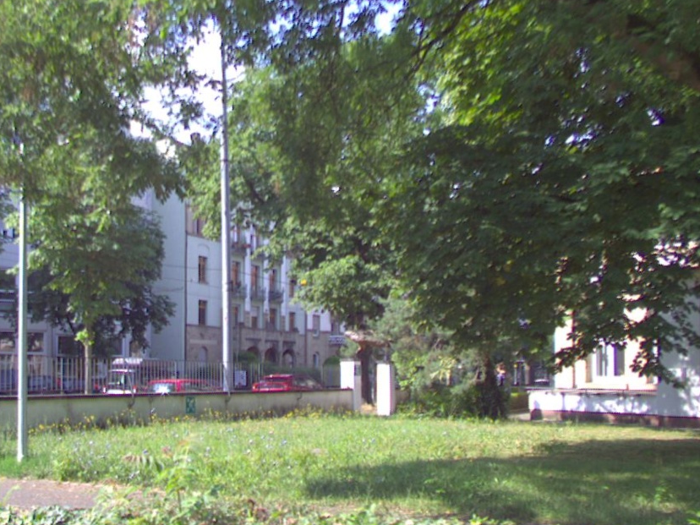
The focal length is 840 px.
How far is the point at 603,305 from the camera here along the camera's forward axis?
1125 centimetres

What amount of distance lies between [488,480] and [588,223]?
11.6ft

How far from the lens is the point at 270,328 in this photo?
7326cm

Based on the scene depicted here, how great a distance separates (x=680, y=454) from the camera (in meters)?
14.0

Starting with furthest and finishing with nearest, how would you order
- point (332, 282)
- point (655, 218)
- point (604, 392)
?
point (332, 282) > point (604, 392) > point (655, 218)

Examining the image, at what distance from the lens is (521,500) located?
7.84m

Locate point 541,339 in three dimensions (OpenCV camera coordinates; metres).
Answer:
(2.39, 0.98, 11.47)

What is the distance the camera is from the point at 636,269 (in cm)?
1346

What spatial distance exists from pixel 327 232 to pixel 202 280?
34.4 m

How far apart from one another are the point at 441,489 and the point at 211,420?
11.0 meters

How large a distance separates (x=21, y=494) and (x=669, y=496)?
267 inches

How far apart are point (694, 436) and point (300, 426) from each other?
788 centimetres

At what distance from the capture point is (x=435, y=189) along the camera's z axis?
12968 millimetres

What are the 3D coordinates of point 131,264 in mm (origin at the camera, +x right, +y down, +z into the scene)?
(-5870, 1, 22265)

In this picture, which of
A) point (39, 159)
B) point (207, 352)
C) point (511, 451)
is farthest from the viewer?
point (207, 352)

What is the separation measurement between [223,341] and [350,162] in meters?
58.6

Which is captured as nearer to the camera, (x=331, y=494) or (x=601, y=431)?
(x=331, y=494)

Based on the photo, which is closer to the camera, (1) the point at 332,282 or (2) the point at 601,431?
(2) the point at 601,431

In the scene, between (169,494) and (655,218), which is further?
(655,218)

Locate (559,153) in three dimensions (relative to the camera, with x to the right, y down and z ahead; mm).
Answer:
(2680, -1361, 12145)

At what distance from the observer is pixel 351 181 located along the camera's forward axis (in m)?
10.2

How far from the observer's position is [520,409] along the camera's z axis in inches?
879

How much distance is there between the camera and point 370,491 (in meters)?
8.60
